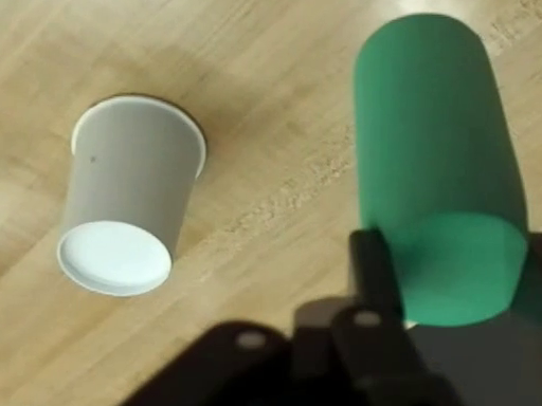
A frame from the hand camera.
Which direction, as seen by the camera, would carry the green cylinder located at <439, 181> away from the white paper cup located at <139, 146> rather than toward it: right or left?

right

Once the photo is flipped top to bottom, which side of the frame holds the white paper cup, left or right?

left

Suppose the white paper cup were placed in the green cylinder located at <439, 181>'s spot. Would it appear larger in the camera image than it does now?

yes

A shout from the camera bounces off each object. Which of the green cylinder located at <439, 181> or the white paper cup sends its echo back quicker?

the green cylinder

